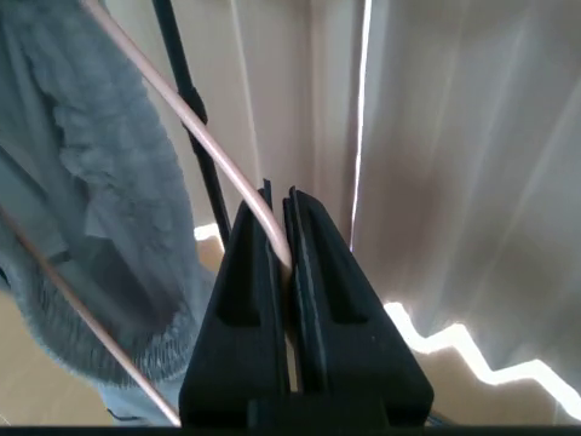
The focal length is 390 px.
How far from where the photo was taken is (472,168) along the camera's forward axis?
1.939 feet

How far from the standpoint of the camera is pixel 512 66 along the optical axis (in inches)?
17.97

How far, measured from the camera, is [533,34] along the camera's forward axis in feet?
1.391

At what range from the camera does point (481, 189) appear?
616 mm

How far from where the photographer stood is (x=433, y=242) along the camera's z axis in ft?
2.462

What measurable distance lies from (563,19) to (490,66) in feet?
0.240

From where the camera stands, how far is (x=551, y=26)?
41.3 centimetres

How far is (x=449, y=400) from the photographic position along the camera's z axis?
2.989 feet

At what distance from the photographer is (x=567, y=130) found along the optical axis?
495 mm

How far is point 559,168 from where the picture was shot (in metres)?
0.540

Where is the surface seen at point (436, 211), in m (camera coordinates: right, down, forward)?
(0.244, -0.011, 0.688)

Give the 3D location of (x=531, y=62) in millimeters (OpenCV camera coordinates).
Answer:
(259, -168, 446)

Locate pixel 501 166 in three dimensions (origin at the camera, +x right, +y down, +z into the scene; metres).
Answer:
(0.289, -0.071, 0.569)
